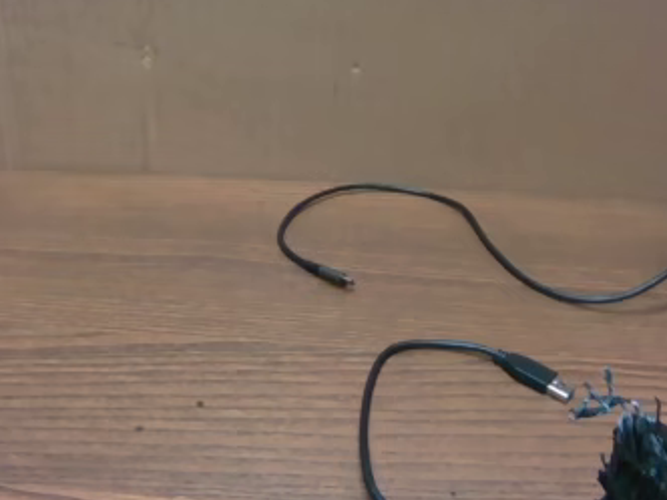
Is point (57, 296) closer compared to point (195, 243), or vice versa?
point (57, 296)

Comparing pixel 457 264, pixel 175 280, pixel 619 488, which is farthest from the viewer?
pixel 457 264

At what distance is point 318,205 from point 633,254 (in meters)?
0.264

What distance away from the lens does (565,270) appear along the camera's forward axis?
51.3 centimetres

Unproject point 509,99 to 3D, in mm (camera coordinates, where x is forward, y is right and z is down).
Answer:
(597, 159, -138)

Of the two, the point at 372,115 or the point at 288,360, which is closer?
the point at 288,360

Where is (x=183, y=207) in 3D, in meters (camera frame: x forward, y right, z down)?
(0.572, -0.134, -0.038)

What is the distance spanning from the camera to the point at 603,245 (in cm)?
54.9

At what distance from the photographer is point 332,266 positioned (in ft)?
1.637

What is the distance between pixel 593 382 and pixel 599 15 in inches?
13.10

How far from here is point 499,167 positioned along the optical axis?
0.628 metres

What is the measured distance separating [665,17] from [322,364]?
43.0cm

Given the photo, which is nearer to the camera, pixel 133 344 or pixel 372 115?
pixel 133 344

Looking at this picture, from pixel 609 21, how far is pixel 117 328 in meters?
0.475

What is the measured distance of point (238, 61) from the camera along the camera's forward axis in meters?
0.583

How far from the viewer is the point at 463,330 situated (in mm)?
436

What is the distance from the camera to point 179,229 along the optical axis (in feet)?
1.752

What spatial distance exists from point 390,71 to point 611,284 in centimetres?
25.8

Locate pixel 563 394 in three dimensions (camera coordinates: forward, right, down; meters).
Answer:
(0.383, 0.129, 0.081)

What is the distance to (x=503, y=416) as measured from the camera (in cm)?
36.9

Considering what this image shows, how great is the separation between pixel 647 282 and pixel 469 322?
160 millimetres

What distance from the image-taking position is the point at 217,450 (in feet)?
1.094

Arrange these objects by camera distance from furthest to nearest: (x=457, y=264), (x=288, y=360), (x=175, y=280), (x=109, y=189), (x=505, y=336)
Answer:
(x=109, y=189), (x=457, y=264), (x=175, y=280), (x=505, y=336), (x=288, y=360)
